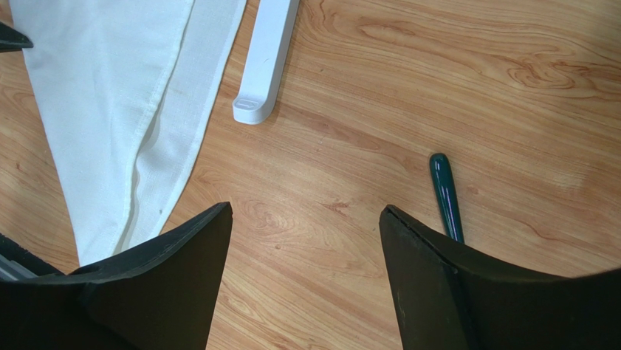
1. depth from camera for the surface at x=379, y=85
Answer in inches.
10.8in
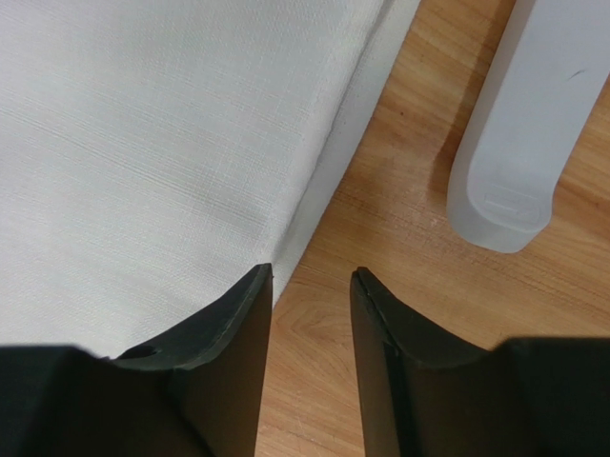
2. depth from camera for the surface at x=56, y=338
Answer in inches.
7.5in
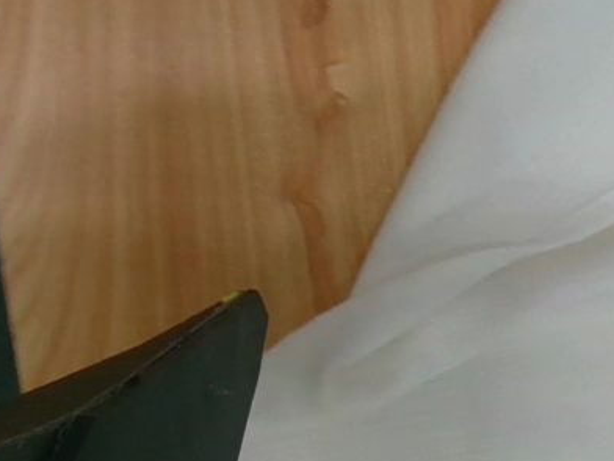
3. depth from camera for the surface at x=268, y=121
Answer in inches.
7.9in
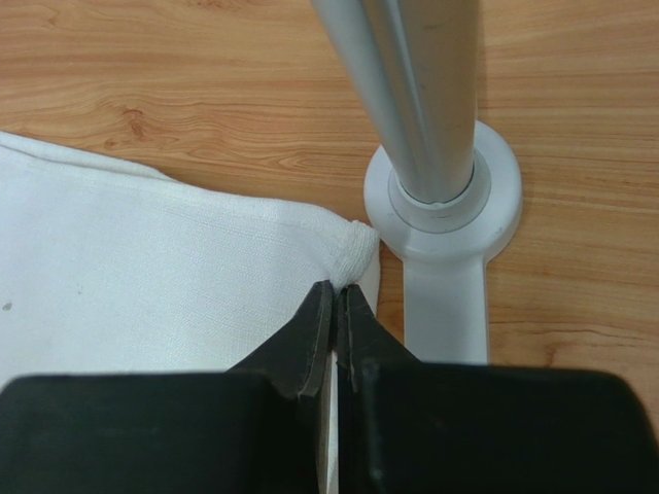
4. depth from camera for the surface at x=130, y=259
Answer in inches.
8.9in
